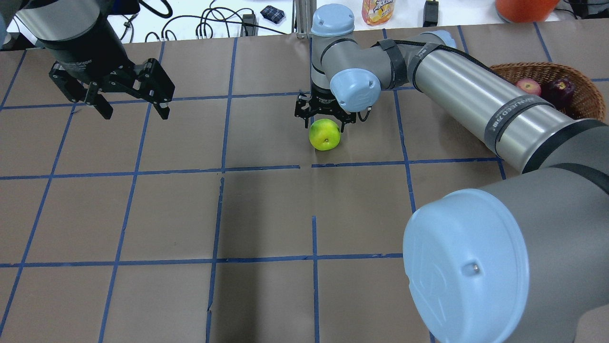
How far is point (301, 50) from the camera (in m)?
1.05
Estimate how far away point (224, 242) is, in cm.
81.0
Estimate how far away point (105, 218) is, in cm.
86.0
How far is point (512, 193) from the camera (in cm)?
25.6
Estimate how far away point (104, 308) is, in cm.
76.6
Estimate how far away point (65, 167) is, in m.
0.92
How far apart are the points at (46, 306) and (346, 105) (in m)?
0.82
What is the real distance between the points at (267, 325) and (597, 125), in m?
0.68
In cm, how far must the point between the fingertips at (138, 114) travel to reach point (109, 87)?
7.5
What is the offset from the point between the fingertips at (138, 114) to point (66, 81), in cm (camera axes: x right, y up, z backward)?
-6.1, 3.2, 7.2
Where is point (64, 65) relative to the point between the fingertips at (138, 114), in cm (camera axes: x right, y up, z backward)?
-2.2, 3.5, 13.0
